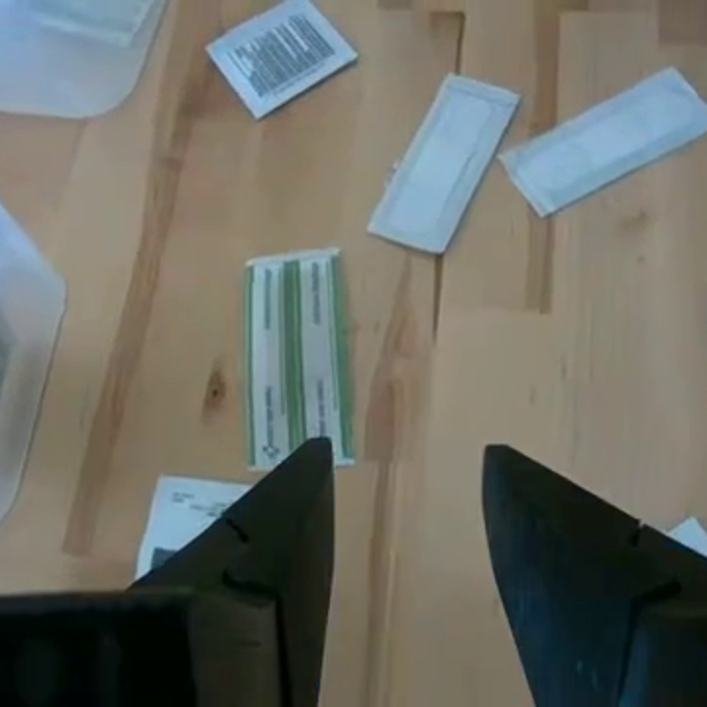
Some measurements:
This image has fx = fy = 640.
Input: Report the longest visible dimension of the white strip packet located at (629,130). (Unit: cm)
Output: 8.9
Input: Find the depth of the green strip located at (336,262). (Unit: cm)
Output: 26.3
Input: From the camera, how far is the white strip packet located at (629,130) (cm)?
Output: 26.9
Input: Estimate the distance that separates the green strip located at (336,262) and the narrow greenish-white strip packet located at (297,321). (Unit: cm)
Output: 3.0
